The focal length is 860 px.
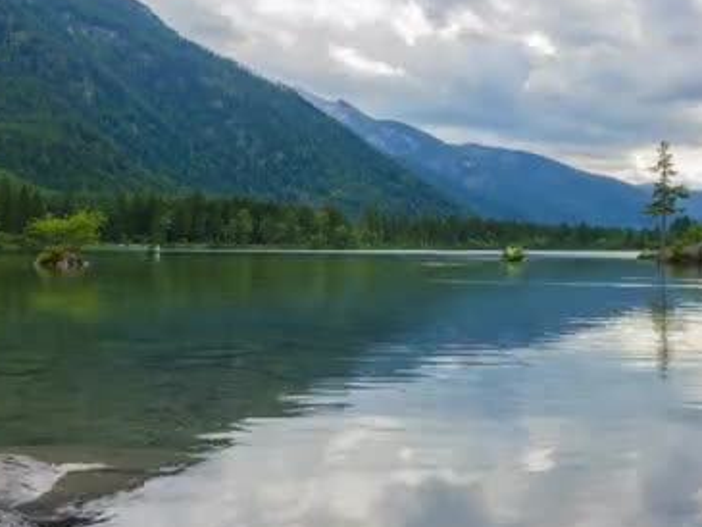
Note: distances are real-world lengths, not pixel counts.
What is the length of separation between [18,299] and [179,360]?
81.9 feet

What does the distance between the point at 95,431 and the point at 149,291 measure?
38.0 metres

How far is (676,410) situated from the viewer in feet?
53.6

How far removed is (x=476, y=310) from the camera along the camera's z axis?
39.3 meters

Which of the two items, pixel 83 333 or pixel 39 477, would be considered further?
pixel 83 333

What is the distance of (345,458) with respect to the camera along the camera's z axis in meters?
12.8

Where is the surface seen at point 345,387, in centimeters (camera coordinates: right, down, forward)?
(-12, 273, 1922)

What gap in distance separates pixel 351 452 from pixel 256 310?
26.3 metres

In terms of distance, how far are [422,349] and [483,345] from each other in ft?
7.16

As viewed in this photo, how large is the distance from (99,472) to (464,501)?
5101mm

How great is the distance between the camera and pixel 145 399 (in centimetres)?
1782

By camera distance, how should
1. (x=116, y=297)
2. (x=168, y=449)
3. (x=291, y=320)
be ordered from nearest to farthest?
1. (x=168, y=449)
2. (x=291, y=320)
3. (x=116, y=297)

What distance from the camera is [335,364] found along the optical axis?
22.7 metres

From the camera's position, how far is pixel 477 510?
33.6 feet

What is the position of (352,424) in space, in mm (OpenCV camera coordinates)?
(44, 2814, 15288)

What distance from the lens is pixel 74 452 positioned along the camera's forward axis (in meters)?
13.4

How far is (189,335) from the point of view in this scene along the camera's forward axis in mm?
29160

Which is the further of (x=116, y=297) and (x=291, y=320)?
(x=116, y=297)

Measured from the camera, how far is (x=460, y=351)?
25.2m

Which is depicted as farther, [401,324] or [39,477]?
[401,324]

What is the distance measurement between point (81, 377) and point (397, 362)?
25.7ft

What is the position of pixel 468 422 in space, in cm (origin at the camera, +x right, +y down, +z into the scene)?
(210, 283, 1539)

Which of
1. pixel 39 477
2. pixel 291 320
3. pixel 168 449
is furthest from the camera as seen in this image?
pixel 291 320
